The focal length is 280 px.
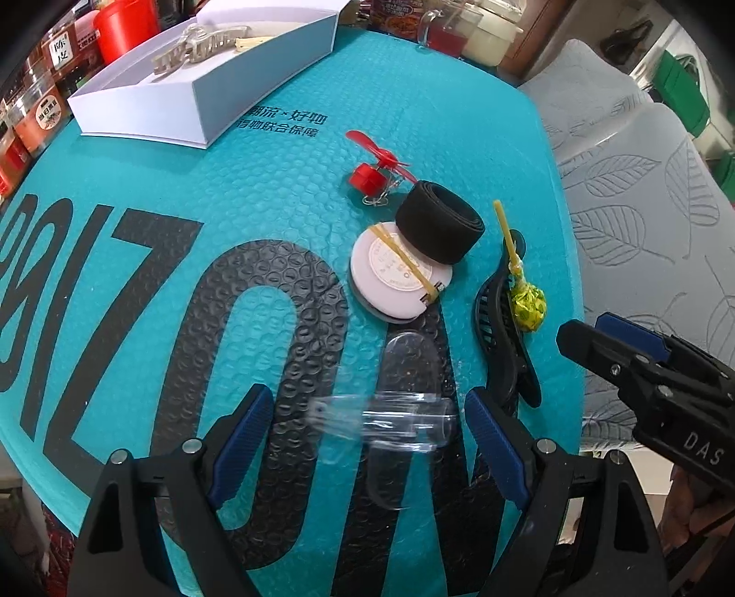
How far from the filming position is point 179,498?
4.7 centimetres

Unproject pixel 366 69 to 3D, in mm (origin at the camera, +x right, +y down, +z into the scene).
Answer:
(1, -258, 219)

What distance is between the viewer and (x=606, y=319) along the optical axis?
0.441 ft

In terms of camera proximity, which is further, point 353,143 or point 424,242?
point 353,143

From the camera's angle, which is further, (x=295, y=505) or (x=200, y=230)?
(x=200, y=230)

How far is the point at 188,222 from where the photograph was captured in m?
0.135

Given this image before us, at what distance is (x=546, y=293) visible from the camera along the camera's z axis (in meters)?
0.166

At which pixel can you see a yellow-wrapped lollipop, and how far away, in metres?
(528, 303), 0.134 metres

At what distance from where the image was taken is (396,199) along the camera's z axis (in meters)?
0.166

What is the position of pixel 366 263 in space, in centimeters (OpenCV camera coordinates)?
(0.0, -2.3, 13.3)

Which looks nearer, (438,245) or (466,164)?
(438,245)

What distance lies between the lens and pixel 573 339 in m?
0.109

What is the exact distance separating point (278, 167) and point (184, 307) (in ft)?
0.340

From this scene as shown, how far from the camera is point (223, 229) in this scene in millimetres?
138

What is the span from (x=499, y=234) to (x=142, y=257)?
228 millimetres

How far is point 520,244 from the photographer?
0.154 meters

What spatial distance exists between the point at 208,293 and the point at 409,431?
119mm

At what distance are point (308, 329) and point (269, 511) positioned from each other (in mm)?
90

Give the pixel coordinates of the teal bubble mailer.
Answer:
[230, 207]

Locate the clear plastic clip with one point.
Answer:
(391, 423)
